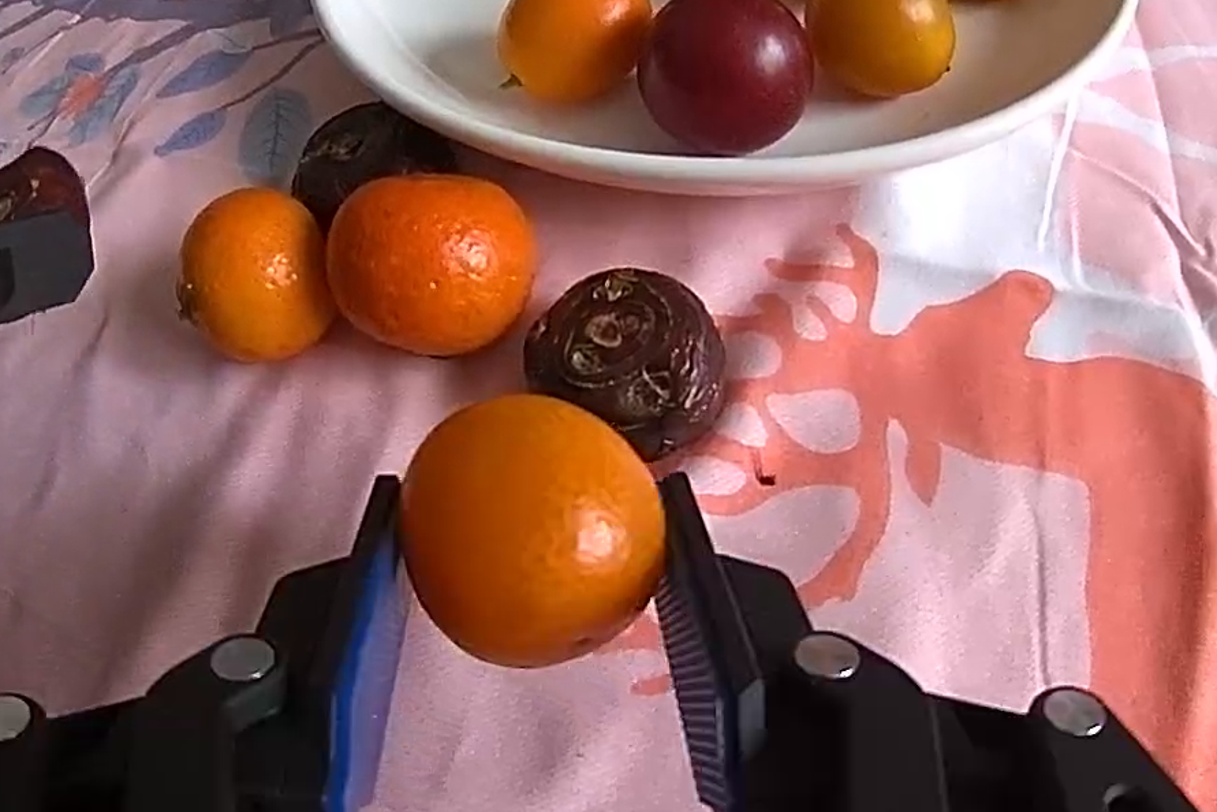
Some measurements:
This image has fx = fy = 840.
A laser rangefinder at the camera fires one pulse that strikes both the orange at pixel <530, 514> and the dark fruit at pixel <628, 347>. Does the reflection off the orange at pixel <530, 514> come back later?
no
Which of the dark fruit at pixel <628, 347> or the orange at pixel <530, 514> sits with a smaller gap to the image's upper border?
the dark fruit
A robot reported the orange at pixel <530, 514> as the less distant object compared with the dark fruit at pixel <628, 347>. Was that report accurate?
yes
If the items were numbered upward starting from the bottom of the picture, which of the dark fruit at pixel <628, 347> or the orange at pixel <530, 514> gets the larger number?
the dark fruit
